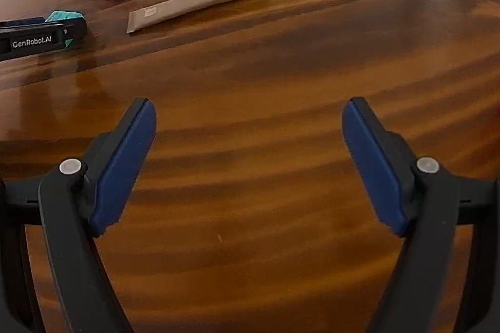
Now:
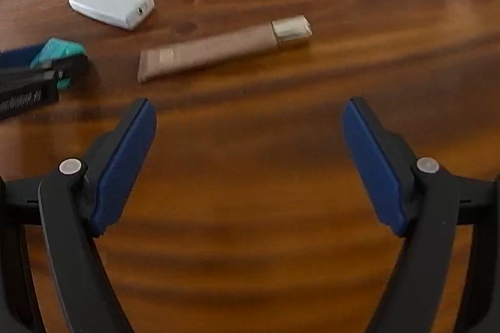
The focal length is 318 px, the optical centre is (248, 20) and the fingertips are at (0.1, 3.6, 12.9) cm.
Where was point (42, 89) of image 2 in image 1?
[52, 34]
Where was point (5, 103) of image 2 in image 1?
[22, 42]
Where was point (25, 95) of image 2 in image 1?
[38, 38]
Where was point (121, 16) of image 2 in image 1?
out of view
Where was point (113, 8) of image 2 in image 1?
out of view
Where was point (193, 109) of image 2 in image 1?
[173, 48]
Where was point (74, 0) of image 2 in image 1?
out of view
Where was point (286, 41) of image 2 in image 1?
out of view
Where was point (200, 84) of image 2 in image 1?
[178, 29]
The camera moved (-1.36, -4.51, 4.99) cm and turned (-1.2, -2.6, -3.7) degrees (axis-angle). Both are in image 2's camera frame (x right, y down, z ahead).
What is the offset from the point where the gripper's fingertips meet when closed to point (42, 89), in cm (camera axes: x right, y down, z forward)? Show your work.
Same point in image 1: (52, 34)
Lens distortion: too large to triangulate
Depth ≈ 15.9 cm
Right of the camera ≈ -12.4 cm
Down from the camera ≈ 4.2 cm
From the fingertips = (right, down, depth) − fingertips = (-12.4, 4.2, 15.9) − (0.1, 3.6, 12.9) = (-12.5, 0.6, 3.0) cm
Would closing now pinch that exact spot? no
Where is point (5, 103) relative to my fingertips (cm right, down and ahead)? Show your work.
Same point in image 1: (22, 42)
Lens distortion: too large to triangulate
Depth ≈ 13.4 cm
Right of the camera ≈ -13.5 cm
Down from the camera ≈ 4.7 cm
From the fingertips = (right, down, depth) − fingertips = (-13.5, 4.7, 13.4) − (0.1, 3.6, 12.9) = (-13.6, 1.1, 0.5) cm
Would closing now pinch that exact spot? no
